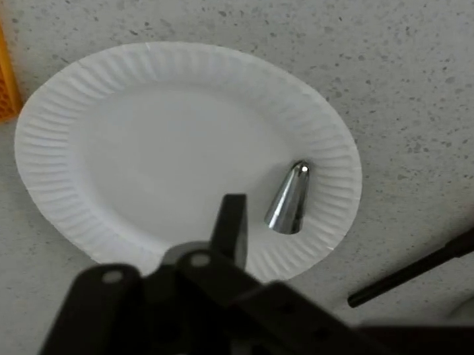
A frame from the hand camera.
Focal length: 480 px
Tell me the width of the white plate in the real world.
22.0 cm
